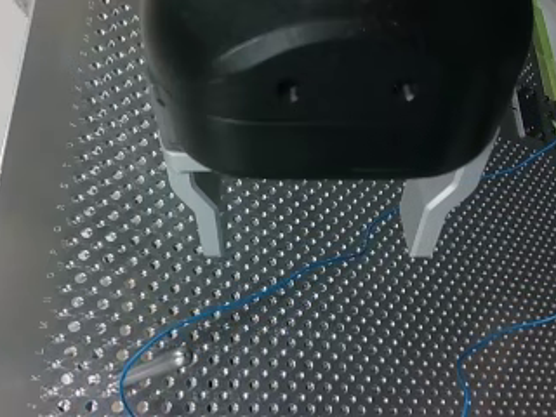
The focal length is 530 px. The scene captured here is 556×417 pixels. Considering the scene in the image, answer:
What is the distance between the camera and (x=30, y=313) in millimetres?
410

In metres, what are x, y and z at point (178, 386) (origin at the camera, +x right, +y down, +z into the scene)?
(-0.085, 0.152, 0.446)

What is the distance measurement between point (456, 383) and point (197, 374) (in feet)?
1.02

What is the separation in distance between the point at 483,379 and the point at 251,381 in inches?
12.03

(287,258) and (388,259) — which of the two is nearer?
(287,258)

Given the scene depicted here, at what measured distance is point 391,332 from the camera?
577 mm

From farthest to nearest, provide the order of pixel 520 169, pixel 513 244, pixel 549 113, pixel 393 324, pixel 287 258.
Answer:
pixel 549 113, pixel 520 169, pixel 513 244, pixel 393 324, pixel 287 258

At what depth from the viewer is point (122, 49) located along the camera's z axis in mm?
535

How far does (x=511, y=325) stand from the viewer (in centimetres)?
67.5

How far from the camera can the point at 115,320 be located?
1.443ft

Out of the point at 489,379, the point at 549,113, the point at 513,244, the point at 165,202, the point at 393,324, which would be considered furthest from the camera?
the point at 549,113

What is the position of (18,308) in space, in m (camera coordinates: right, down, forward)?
(-0.201, 0.077, 0.407)

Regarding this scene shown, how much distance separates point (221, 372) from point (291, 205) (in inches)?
7.52

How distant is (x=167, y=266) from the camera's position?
1.565 ft

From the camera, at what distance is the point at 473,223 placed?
0.71m

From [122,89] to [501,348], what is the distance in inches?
21.00

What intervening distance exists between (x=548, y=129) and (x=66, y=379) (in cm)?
81.2

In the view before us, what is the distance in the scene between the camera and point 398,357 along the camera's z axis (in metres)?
0.57

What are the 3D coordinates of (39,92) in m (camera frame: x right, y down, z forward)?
(-0.214, -0.103, 0.477)

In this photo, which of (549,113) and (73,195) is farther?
(549,113)

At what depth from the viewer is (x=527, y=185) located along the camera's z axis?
796 millimetres

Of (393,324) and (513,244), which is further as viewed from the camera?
(513,244)

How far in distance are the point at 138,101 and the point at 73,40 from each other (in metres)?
0.08
